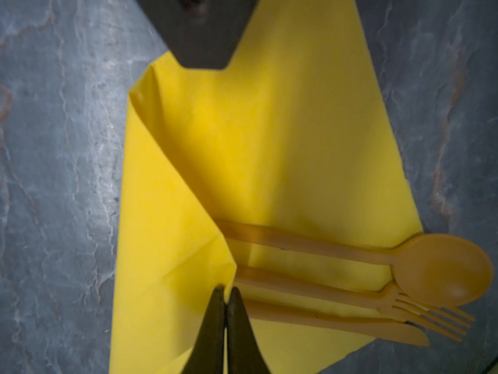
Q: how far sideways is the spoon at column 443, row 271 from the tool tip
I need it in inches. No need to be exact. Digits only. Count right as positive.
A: +5
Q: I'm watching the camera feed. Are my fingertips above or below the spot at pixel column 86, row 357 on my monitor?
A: above
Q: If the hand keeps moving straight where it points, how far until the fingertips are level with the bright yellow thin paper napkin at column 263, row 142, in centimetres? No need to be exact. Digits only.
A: 3
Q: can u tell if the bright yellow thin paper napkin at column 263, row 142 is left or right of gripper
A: right
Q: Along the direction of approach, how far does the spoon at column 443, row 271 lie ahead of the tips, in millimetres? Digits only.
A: 20
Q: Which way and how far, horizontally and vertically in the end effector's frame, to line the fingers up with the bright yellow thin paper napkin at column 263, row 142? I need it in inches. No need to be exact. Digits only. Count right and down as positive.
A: +1, -2
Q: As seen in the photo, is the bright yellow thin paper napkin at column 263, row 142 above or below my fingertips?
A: above
